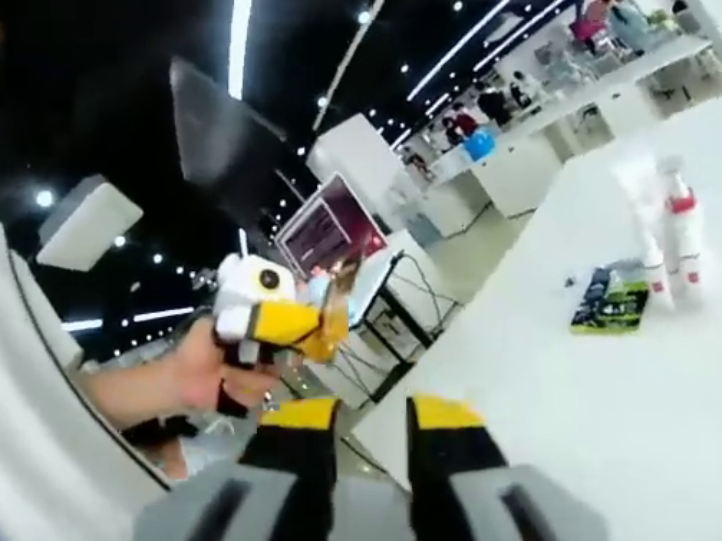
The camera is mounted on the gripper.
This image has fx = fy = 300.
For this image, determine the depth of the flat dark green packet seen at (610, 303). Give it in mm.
312mm
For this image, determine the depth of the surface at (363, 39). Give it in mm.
2771mm
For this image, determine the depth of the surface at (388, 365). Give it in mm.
2022mm
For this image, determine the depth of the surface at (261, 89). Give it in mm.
2593mm
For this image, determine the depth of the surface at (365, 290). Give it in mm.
621mm
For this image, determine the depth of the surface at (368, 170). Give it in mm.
4489mm
